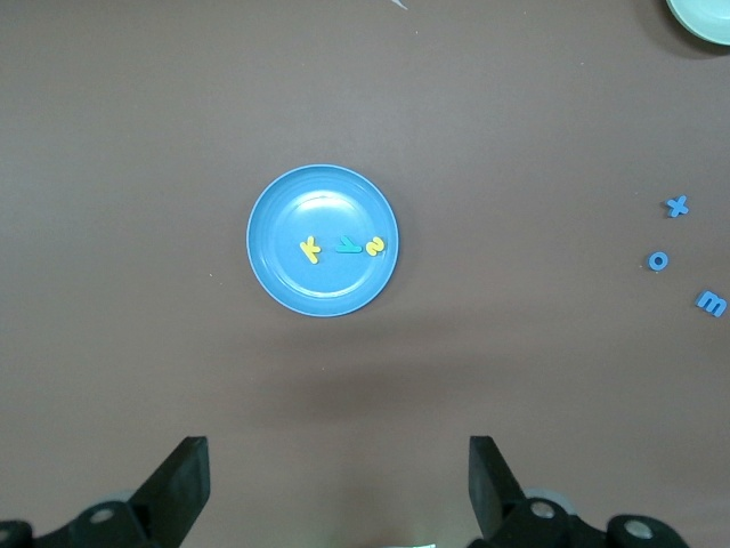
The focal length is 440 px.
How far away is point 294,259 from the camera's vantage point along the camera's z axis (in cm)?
59.3

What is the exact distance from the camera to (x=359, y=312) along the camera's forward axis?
2.005 ft

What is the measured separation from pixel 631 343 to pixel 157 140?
2.298ft

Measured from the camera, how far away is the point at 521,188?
582 mm

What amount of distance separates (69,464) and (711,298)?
94.9cm

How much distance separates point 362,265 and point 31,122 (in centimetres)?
47.9

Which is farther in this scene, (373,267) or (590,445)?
(590,445)

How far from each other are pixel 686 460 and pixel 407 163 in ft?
1.917

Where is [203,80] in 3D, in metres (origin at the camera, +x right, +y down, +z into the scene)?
(-0.214, -0.258, 0.570)

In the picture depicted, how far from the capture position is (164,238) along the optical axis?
0.601 metres

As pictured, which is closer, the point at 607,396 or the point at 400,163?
the point at 400,163

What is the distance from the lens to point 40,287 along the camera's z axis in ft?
2.017

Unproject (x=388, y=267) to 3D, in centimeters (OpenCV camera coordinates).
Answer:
(2.6, -1.5, 58.1)

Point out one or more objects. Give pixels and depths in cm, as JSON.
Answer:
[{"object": "blue plate", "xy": [324, 291], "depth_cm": 59.8}]

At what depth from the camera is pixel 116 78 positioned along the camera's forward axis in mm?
572

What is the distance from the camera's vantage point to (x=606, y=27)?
1.806ft

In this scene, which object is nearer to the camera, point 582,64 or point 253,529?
point 582,64

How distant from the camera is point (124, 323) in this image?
620mm
